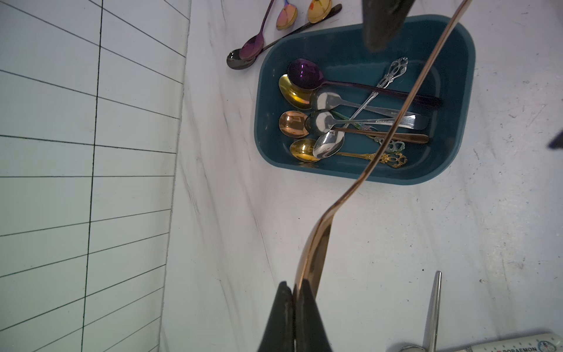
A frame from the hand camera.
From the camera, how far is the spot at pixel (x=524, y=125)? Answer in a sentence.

I'd estimate 21.7 centimetres.

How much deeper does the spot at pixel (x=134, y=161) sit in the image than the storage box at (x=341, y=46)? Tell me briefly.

13.6 centimetres behind.

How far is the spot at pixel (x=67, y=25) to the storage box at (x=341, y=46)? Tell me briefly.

~39.8 centimetres

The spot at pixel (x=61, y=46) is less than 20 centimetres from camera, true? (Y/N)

N.

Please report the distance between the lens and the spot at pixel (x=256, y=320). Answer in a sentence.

I'd say 36.2 centimetres.

